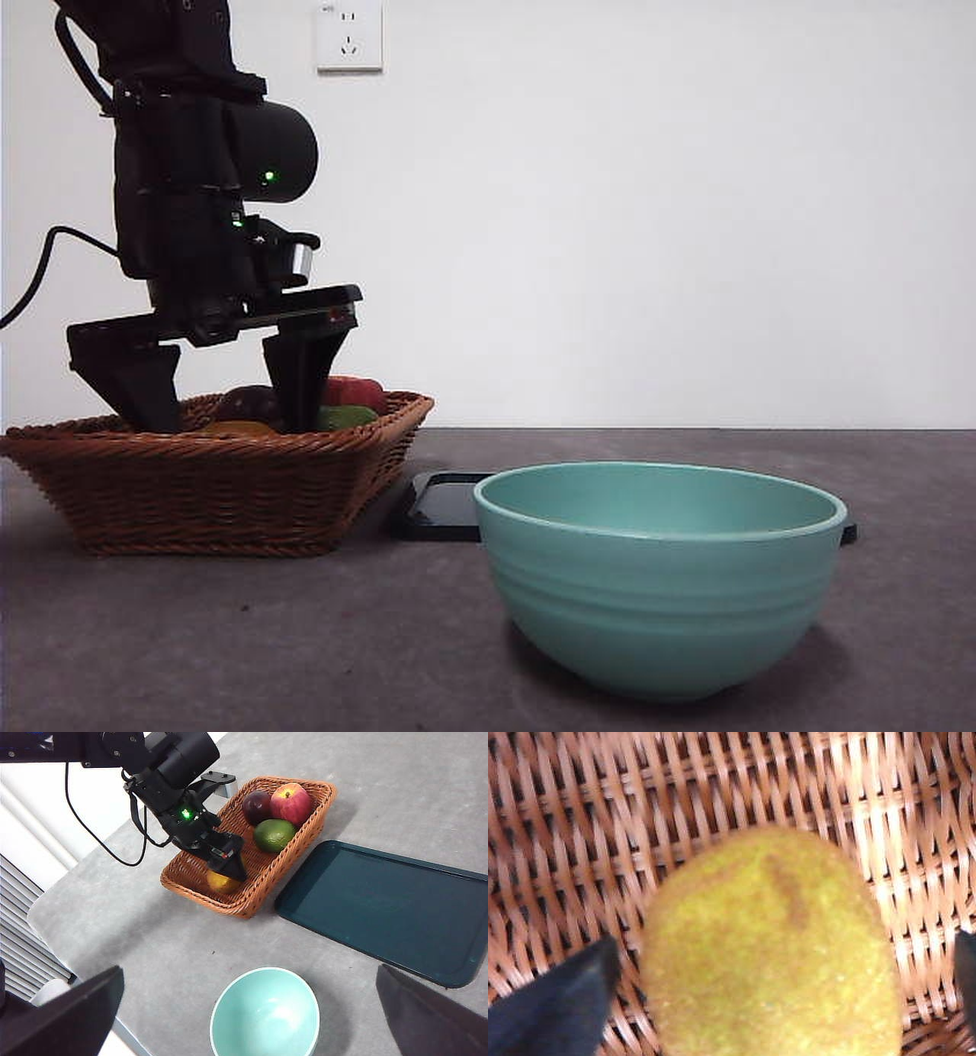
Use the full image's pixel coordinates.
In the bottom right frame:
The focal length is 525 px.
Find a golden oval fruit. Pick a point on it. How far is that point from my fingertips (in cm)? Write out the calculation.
Where the fingertips would meet: pixel (792, 947), depth ≈ 12.3 cm
Golden oval fruit: pixel (770, 968), depth ≈ 10.3 cm
Ahead = object depth − fingertip depth = 10.3 − 12.3 = -2.0 cm
Right of the fingertips ≈ -0.4 cm
Down from the fingertips ≈ -0.1 cm
Straight-line distance = √(ahead² + right² + down²) = √((-2.0)² + (-0.4)² + (-0.1)²) = 2.0 cm
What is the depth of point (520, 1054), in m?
0.086
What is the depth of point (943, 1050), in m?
0.156
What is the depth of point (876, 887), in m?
0.152
